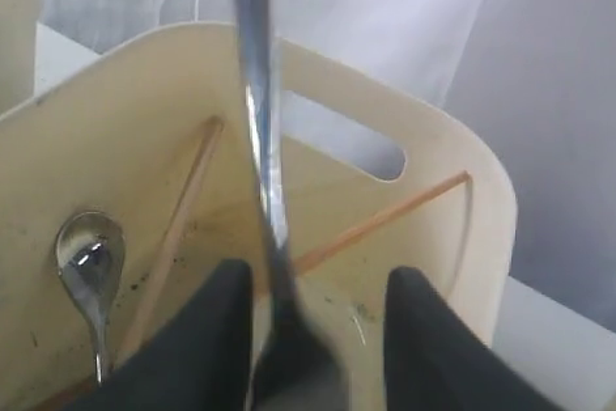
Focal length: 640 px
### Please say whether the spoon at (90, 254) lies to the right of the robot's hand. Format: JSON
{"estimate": false}

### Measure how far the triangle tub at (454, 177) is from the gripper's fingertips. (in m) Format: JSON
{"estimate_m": 0.185}

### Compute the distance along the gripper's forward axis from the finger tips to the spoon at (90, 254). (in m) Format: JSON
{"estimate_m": 0.168}

